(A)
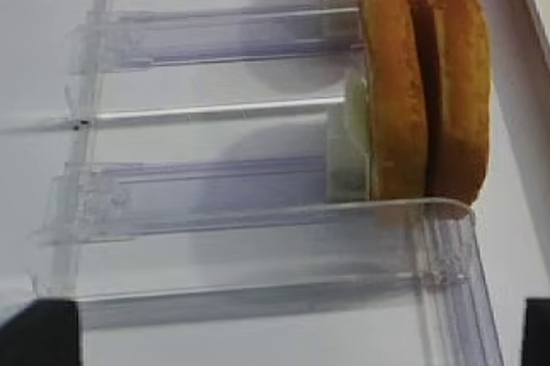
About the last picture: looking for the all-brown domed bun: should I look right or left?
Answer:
Right
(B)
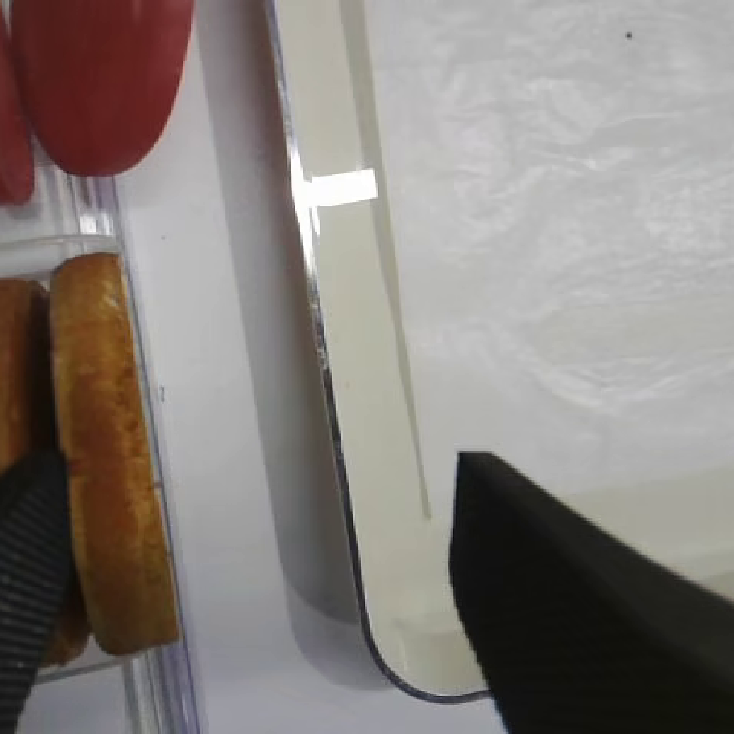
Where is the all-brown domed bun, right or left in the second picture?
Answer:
Left
